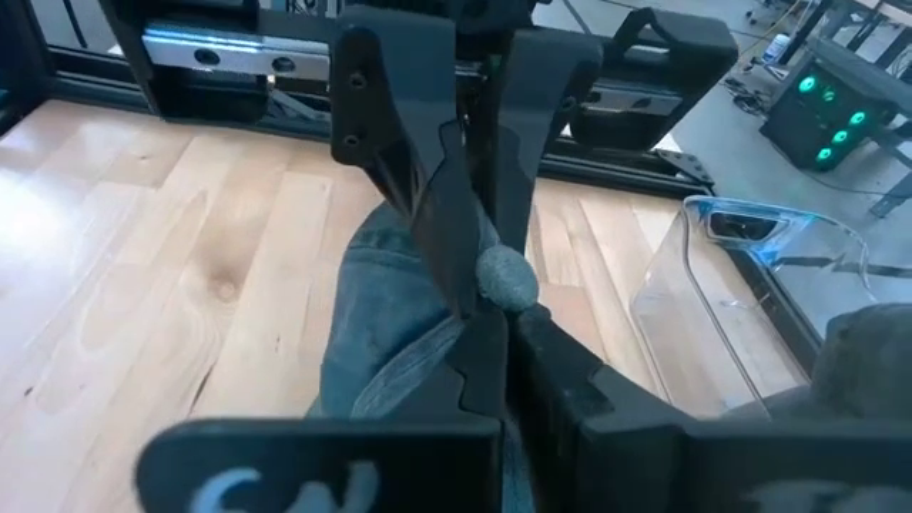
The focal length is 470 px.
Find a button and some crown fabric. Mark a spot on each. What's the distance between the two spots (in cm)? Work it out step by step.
Button: at (508, 275), depth ~ 10.9 cm
Crown fabric: at (413, 308), depth ~ 13.2 cm
Offset across the image ~ 2.6 cm
Depth offset = 13.2 - 10.9 = 2.3 cm
Straight-line distance = sqrt(offset across the image**2 + depth offset**2) = sqrt(2.6**2 + 2.3**2) = 3.5 cm
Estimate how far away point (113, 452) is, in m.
0.247
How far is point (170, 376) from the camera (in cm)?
28.2
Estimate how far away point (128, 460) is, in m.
0.246
